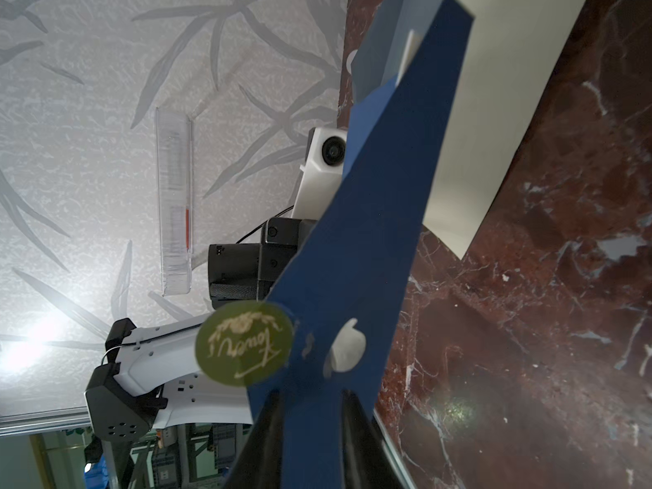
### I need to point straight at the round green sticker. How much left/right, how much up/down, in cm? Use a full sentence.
The horizontal and vertical correction to target the round green sticker is 1.9 cm left and 2.8 cm up.

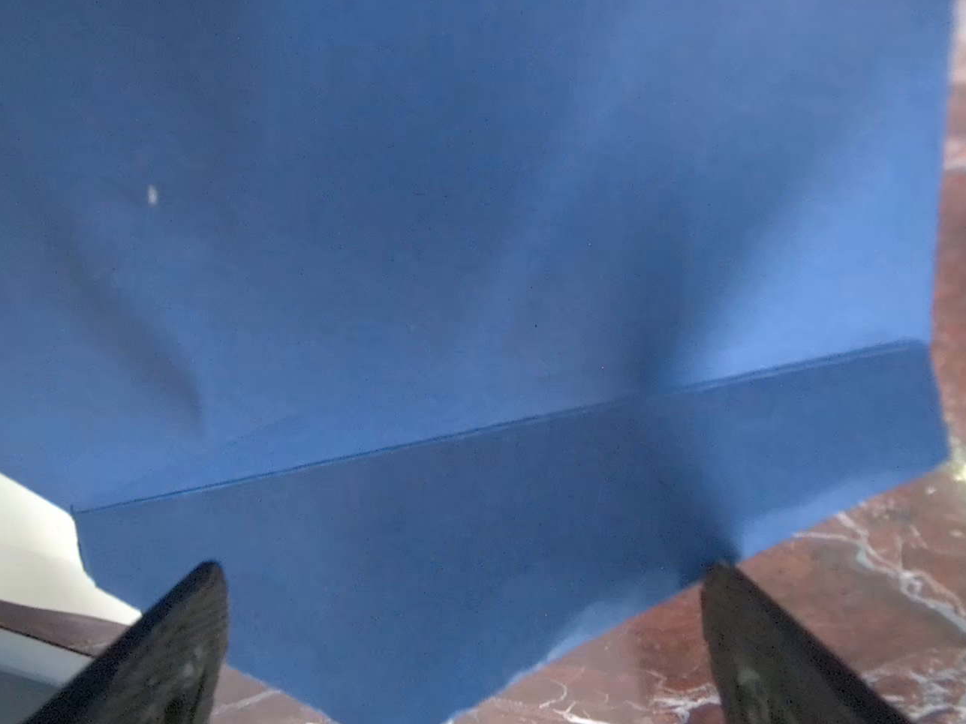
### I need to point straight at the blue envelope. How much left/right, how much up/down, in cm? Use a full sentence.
The horizontal and vertical correction to target the blue envelope is 1.6 cm left and 6.6 cm up.

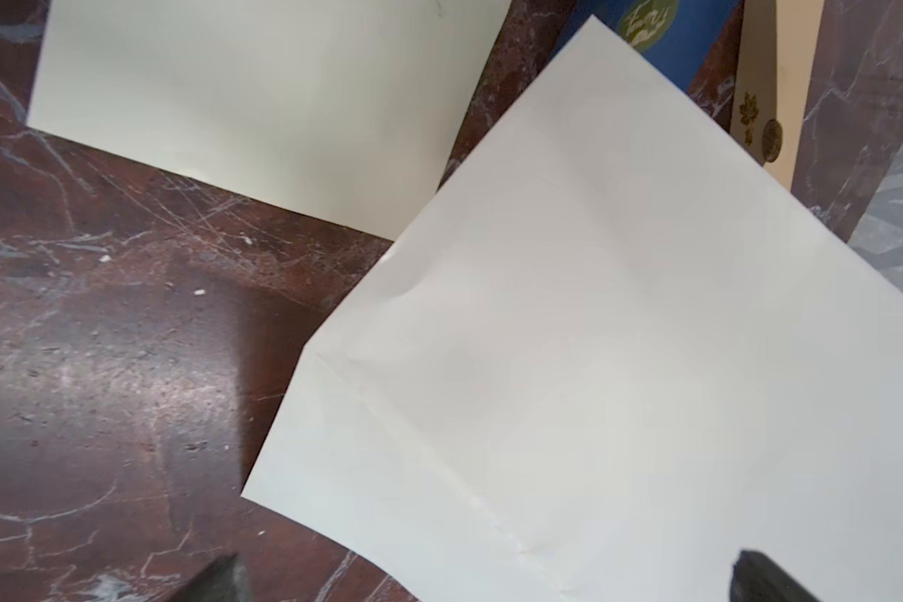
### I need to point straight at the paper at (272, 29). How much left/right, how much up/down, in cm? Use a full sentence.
The horizontal and vertical correction to target the paper at (272, 29) is 7.5 cm left and 9.2 cm up.

